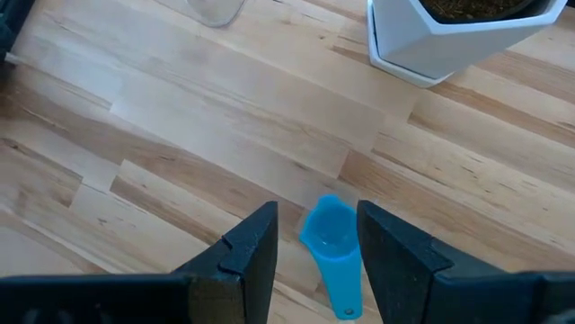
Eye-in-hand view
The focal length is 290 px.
(1) Find the distance between pixel column 104, row 79 and the camera. (Unit: centimeters) Roughly is fine.
Solution: Around 37 cm.
(2) Does pixel column 209, row 233 sit beyond the 15 cm mark from the camera?
Solution: yes
(3) Checking: how far is pixel column 119, row 148 from my camera right now, in centimeters? Roughly is fine.
Solution: About 36 cm.
(4) Does the gap between the lens and pixel column 148, row 154 exceed 20 cm?
Solution: yes
